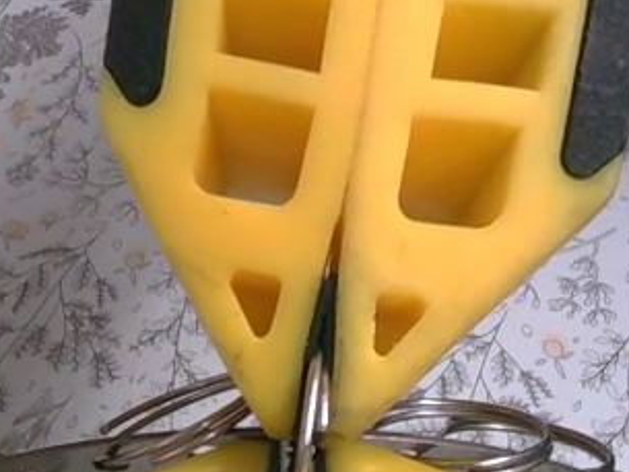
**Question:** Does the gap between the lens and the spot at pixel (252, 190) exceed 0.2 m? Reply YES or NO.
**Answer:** NO

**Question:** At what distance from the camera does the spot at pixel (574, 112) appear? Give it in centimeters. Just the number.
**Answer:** 7.8

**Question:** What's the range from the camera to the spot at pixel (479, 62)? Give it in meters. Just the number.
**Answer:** 0.084

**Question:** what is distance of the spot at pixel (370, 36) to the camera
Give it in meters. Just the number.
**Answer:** 0.077

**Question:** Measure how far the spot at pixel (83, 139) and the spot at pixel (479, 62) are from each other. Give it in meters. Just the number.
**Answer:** 0.394

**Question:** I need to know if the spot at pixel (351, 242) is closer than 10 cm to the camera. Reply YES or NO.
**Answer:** YES

